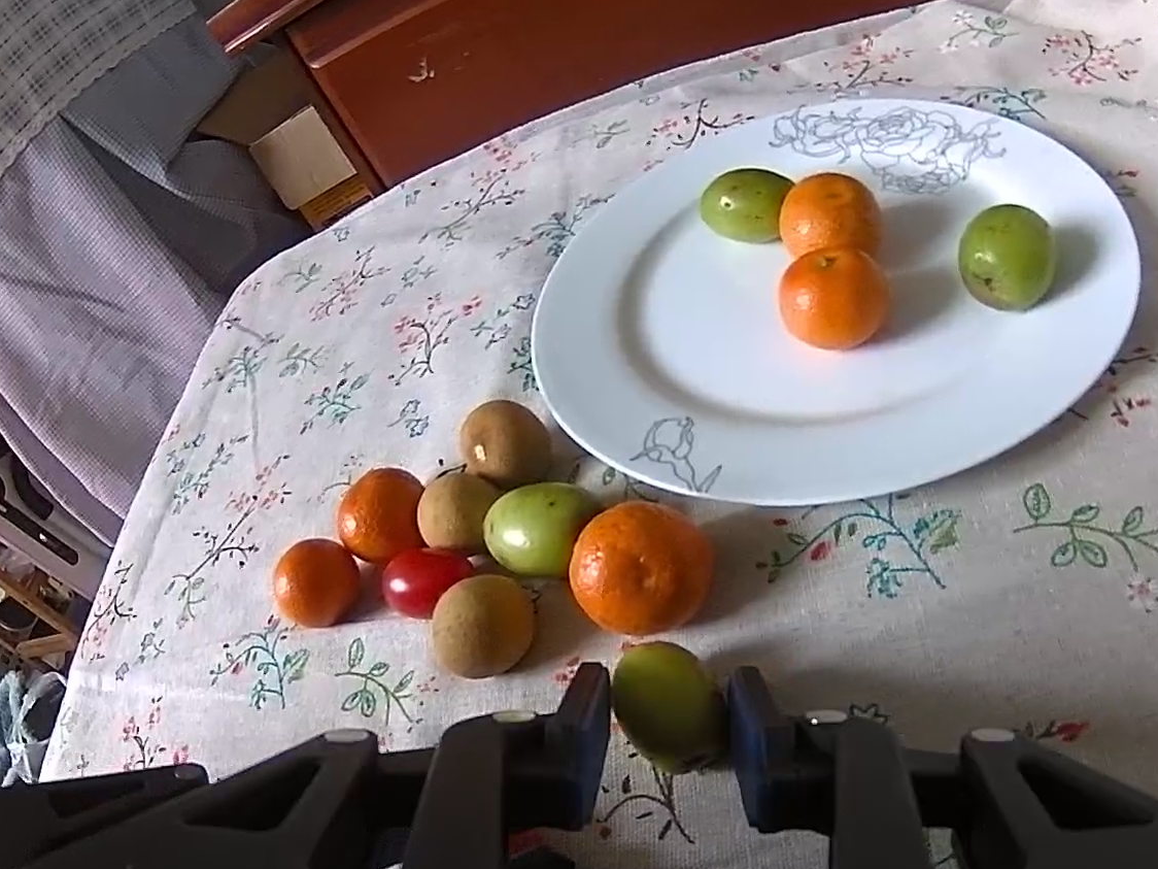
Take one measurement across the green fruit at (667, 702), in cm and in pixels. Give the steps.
Real span: about 2.5 cm
Opposite edges: (648, 643), (689, 767)
Apparent span = sqrt((689 - 648)^2 + (767 - 643)^2) = 131 px
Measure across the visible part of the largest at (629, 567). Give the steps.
Real span: about 3.4 cm
Opposite edges: (569, 559), (714, 579)
Apparent span = sqrt((714 - 569)^2 + (579 - 559)^2) = 146 px
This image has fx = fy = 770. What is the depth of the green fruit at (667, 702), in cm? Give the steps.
Distance from the camera = focal length * real span / apparent span = 770 * 2.5 / 131 = 14.7 cm
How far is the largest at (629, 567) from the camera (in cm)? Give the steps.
Distance from the camera = focal length * real span / apparent span = 770 * 3.4 / 146 = 17.9 cm
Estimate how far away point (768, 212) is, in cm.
24.7
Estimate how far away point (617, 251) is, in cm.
27.9
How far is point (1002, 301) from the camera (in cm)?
19.6
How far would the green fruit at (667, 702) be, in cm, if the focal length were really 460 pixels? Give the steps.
Distance from the camera = focal length * real span / apparent span = 460 * 2.5 / 131 = 8.8 cm
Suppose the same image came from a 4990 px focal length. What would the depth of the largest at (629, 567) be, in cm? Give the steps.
Distance from the camera = focal length * real span / apparent span = 4990 * 3.4 / 146 = 116.2 cm
